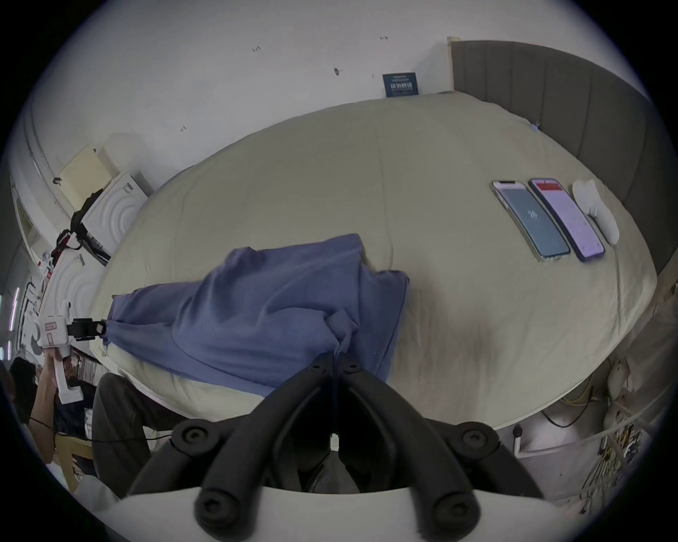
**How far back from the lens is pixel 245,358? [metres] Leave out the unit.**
0.153

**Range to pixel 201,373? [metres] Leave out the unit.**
0.160

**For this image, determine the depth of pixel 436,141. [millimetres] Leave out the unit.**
314

